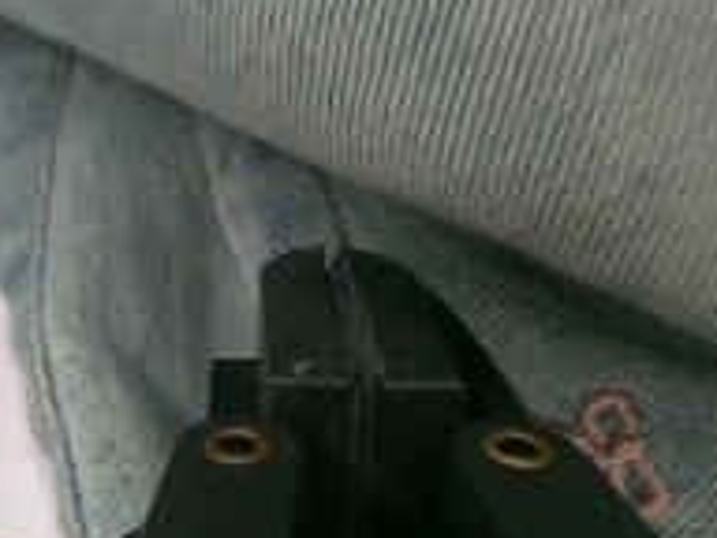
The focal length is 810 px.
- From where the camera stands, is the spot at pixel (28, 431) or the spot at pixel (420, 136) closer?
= spot at pixel (420, 136)
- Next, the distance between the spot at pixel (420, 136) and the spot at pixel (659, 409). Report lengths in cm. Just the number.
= 4.0
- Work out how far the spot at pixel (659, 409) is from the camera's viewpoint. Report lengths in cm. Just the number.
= 8.7
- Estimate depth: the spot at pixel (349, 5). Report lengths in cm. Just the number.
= 7.4
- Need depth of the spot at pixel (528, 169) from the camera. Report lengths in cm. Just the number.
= 6.6
